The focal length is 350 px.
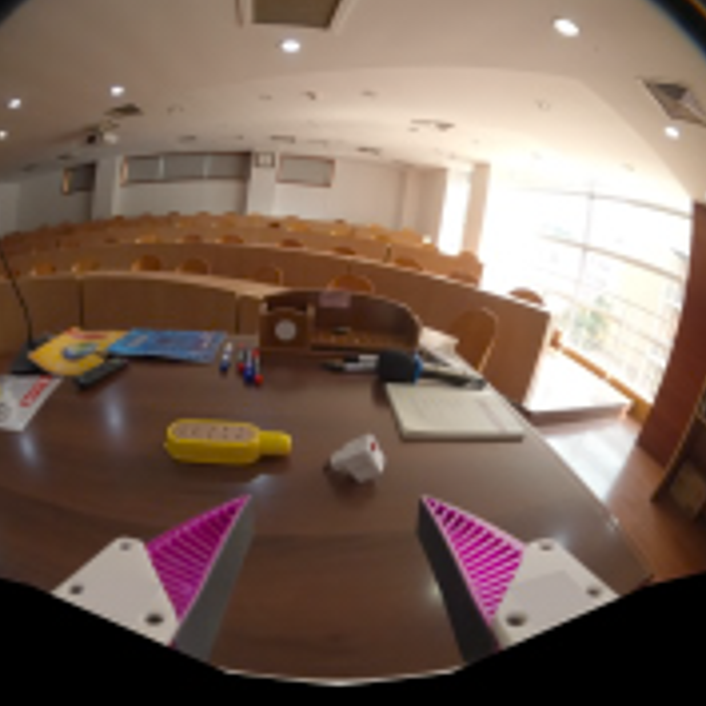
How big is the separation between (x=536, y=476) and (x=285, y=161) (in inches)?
290.52

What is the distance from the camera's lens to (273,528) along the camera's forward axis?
1.175 ft

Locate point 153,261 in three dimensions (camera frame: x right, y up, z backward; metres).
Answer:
(-2.051, 0.979, -3.108)

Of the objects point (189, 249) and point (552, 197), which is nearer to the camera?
point (189, 249)

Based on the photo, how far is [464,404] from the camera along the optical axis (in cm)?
69.9

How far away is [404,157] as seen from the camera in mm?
5689

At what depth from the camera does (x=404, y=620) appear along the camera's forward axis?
0.262 meters

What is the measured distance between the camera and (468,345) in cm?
231.2

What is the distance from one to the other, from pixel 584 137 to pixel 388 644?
3.571 metres

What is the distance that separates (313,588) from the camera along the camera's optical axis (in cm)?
29.0

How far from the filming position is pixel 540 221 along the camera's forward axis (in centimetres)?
470.5

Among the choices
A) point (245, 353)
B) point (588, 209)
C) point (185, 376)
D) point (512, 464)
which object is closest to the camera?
point (512, 464)

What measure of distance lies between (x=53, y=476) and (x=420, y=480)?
53.8 cm

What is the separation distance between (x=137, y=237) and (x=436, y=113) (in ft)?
14.108

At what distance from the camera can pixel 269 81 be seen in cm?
226.8

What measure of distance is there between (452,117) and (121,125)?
13.000 feet

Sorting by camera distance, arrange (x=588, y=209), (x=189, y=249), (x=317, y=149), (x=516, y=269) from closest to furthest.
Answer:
(x=189, y=249) < (x=588, y=209) < (x=516, y=269) < (x=317, y=149)

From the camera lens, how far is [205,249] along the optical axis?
330.7cm

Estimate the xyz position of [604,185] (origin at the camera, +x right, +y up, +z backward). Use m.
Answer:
(3.403, 2.301, -3.307)

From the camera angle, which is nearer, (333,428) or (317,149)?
(333,428)

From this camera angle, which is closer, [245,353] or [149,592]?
[149,592]

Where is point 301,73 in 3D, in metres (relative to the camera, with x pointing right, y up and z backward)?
(-0.387, 2.277, -2.105)

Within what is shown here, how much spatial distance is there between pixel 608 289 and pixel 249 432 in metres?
4.796
